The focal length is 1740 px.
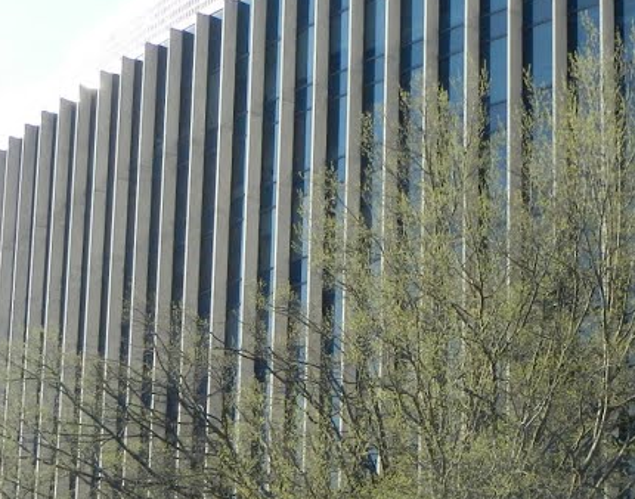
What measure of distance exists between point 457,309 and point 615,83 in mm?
4310

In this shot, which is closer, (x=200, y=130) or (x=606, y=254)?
(x=606, y=254)

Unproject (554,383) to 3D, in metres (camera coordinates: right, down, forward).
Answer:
(3.06, 1.72, 22.29)

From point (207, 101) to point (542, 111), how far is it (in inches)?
1317

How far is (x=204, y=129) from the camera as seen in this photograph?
191ft

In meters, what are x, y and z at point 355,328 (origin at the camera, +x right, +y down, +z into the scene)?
(0.54, 1.12, 24.80)

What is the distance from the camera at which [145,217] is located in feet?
197

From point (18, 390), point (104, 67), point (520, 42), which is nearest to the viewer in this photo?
point (18, 390)

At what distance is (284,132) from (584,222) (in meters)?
31.0

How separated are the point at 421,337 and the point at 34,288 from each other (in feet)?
146

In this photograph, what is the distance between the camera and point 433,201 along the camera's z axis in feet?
79.4

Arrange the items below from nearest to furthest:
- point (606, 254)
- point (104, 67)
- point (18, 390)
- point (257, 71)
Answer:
1. point (606, 254)
2. point (18, 390)
3. point (257, 71)
4. point (104, 67)

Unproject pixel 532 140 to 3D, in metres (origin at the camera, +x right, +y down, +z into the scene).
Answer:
(3.16, -1.60, 25.62)

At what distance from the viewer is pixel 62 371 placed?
26.4m

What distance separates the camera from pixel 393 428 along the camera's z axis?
2380 centimetres

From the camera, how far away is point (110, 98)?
212 ft

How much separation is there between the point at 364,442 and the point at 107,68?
1753 inches

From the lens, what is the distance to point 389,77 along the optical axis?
50311 mm

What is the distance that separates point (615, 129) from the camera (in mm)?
23712

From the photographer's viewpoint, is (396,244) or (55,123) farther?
(55,123)

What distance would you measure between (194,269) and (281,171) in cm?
515

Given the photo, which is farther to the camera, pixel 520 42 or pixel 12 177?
pixel 12 177

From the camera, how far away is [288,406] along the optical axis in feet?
84.3
